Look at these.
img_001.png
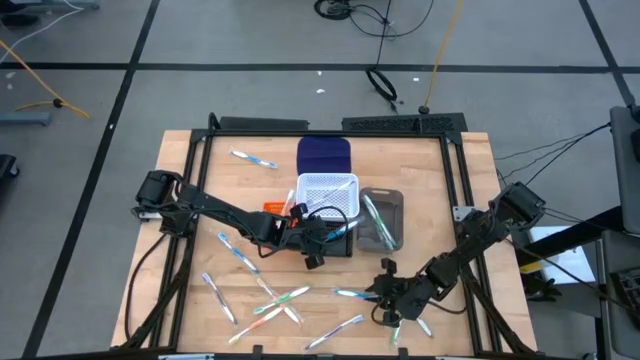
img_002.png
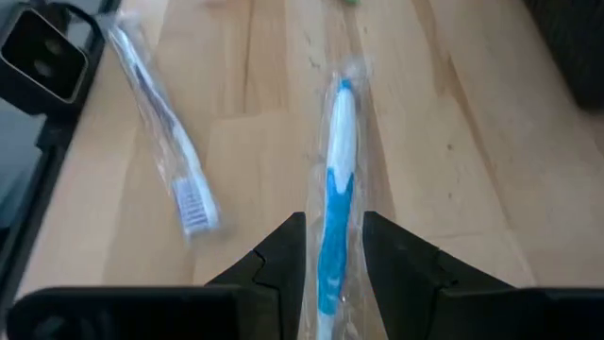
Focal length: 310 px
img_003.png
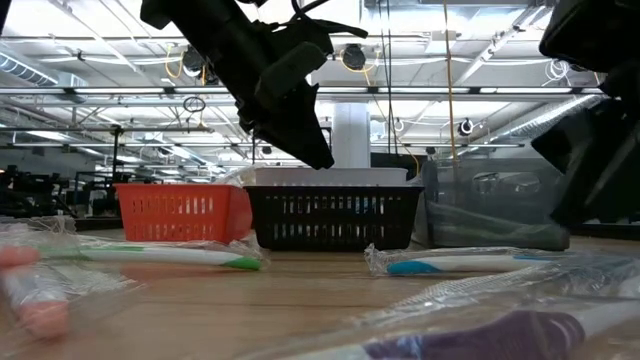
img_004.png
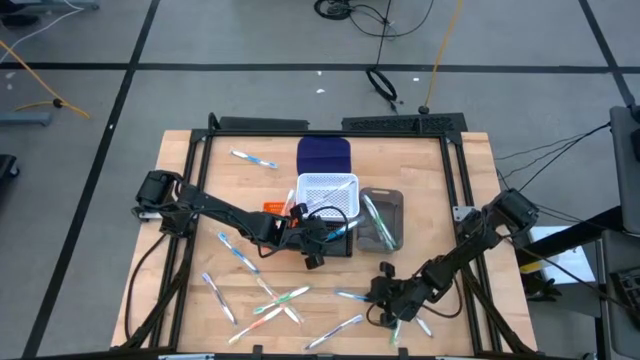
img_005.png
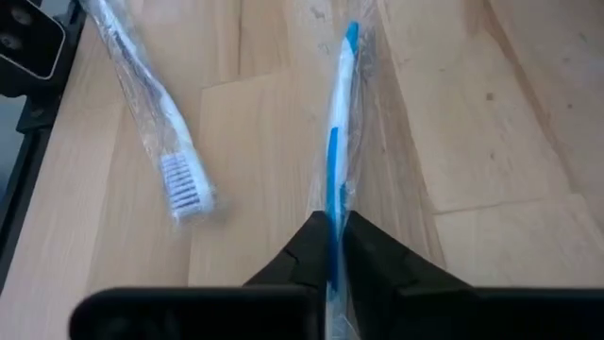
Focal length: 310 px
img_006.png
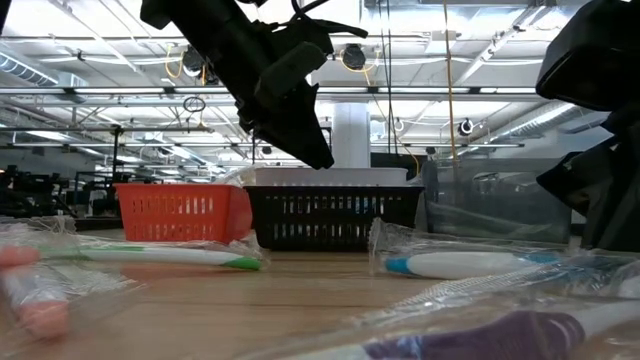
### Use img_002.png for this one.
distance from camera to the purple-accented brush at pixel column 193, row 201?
The depth is 14.0 cm.

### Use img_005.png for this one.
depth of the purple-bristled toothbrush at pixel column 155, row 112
The depth is 14.3 cm.

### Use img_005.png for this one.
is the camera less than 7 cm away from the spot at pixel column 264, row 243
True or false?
False

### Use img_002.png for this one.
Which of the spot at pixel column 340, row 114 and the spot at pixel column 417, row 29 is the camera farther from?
The spot at pixel column 417, row 29 is farther.

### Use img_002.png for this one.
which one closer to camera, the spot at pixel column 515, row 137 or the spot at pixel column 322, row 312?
Going with the spot at pixel column 322, row 312.

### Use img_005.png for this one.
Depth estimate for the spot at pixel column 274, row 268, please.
Approximately 6.4 cm.

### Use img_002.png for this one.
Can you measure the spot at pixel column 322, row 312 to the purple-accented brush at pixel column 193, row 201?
Just about 7.4 cm.

